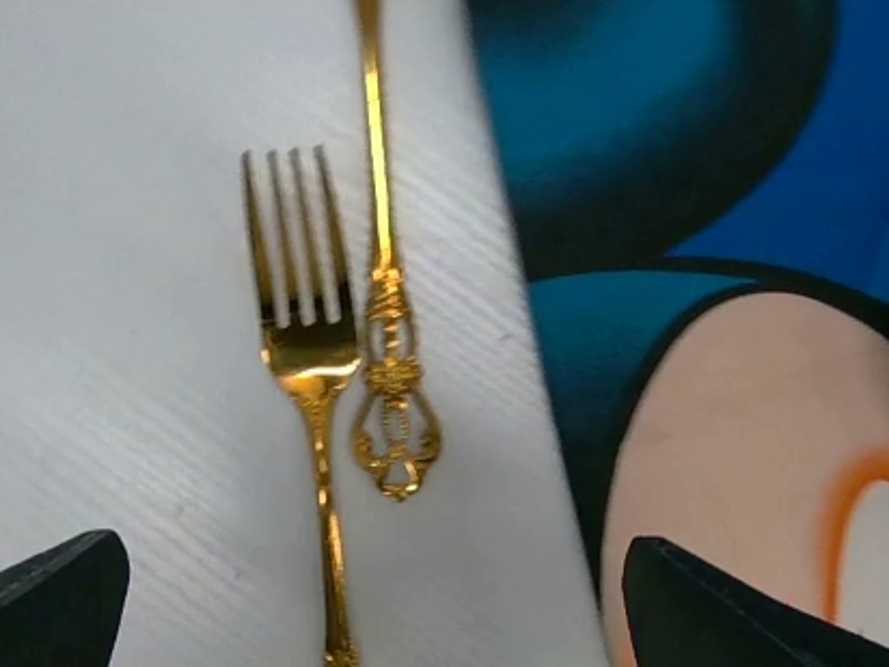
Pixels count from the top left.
### Pulling the blue cartoon-mouse placemat at [739, 109] toward the side edge of the photo it's farthest from: left or right?
Left.

### Where would the gold fork at [311, 357] land, bottom or top, once the image is given a quarter-turn counterclockwise?
Bottom.

